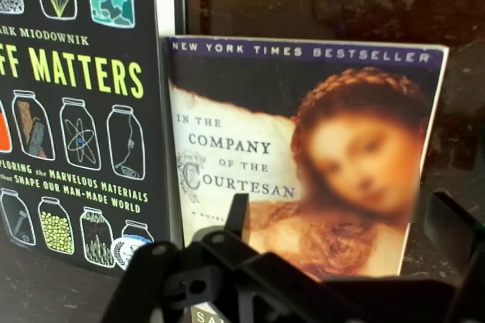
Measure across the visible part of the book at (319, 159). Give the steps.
True size ≈ 13.1 cm
Edge pixels: (176, 154), (422, 164)
Size in pixels = sqrt((422 - 176)^2 + (164 - 154)^2) = 246 px
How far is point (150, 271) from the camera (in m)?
0.097
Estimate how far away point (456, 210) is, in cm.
13.6
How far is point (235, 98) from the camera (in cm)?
16.7
